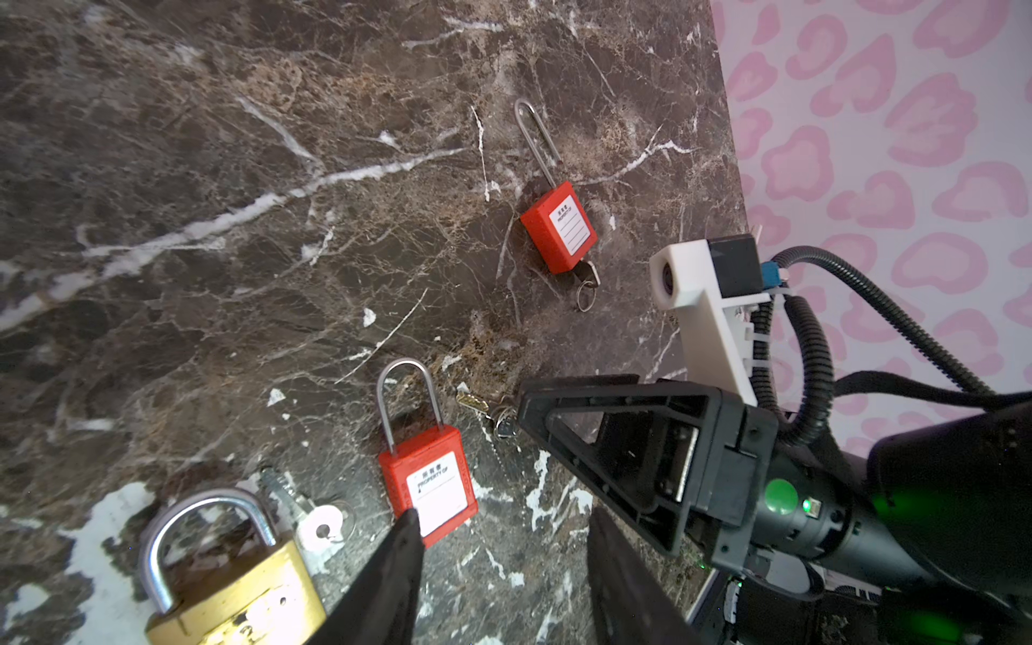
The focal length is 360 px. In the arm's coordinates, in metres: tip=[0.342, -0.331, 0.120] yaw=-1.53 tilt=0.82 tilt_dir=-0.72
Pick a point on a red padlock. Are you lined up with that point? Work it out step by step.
Red padlock: at (424, 466)
Spot straight below the gripper: (367, 448)
Gap right in the picture ≈ 0.023 m
Gap up in the picture ≈ -0.008 m
Picture right, in the arm's axes = (cos(yaw), sin(yaw)) = (cos(-1.53), sin(-1.53)) = (0.041, -0.999)
Picture up, in the arm's axes = (-sin(yaw), cos(yaw)) = (0.999, 0.041)
Move = gap right × picture right + gap up × picture up = 0.023 × (0.041, -0.999) + (-0.008) × (0.999, 0.041) = (-0.007, -0.023) m
Target = tip + move = (0.342, -0.331) + (-0.007, -0.023) = (0.335, -0.354) m
Length of the move = √((-0.007)² + (-0.023)²) = 0.024 m
Lined up (within 0.02 m)? 0.024 ≥ 0.02, so no
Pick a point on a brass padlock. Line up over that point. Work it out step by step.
Brass padlock: at (256, 603)
Spot straight below the gripper: (367, 448)
Gap right in the picture ≈ -0.044 m
Gap up in the picture ≈ -0.046 m
Picture right, in the arm's axes = (cos(yaw), sin(yaw)) = (cos(-1.53), sin(-1.53)) = (0.041, -0.999)
Picture up, in the arm's axes = (-sin(yaw), cos(yaw)) = (0.999, 0.041)
Move = gap right × picture right + gap up × picture up = -0.044 × (0.041, -0.999) + (-0.046) × (0.999, 0.041) = (-0.048, 0.042) m
Target = tip + move = (0.342, -0.331) + (-0.048, 0.042) = (0.294, -0.289) m
Length of the move = √((-0.048)² + 0.042²) = 0.064 m
Lined up before the move (within 0.02 m)? 0.064 ≥ 0.02, so no
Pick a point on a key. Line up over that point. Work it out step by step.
Key: at (500, 410)
Spot straight below the gripper: (367, 448)
Gap right in the picture ≈ 0.083 m
Gap up in the picture ≈ 0.011 m
Picture right, in the arm's axes = (cos(yaw), sin(yaw)) = (cos(-1.53), sin(-1.53)) = (0.041, -0.999)
Picture up, in the arm's axes = (-sin(yaw), cos(yaw)) = (0.999, 0.041)
Move = gap right × picture right + gap up × picture up = 0.083 × (0.041, -0.999) + 0.011 × (0.999, 0.041) = (0.014, -0.082) m
Target = tip + move = (0.342, -0.331) + (0.014, -0.082) = (0.356, -0.413) m
Length of the move = √(0.014² + (-0.082)²) = 0.083 m
Lined up before the move (within 0.02 m)? 0.083 ≥ 0.02, so no
